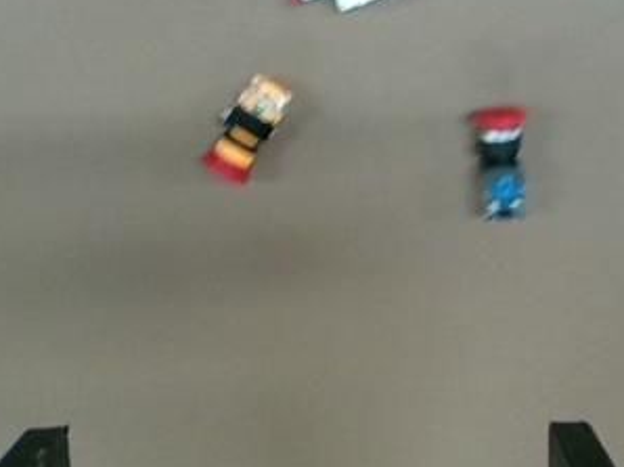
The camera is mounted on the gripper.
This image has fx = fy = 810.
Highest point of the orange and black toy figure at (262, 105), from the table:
3.2 cm.
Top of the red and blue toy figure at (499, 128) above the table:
3.6 cm.
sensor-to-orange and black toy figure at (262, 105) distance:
58.7 cm.
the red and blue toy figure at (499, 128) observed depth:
57.2 cm.
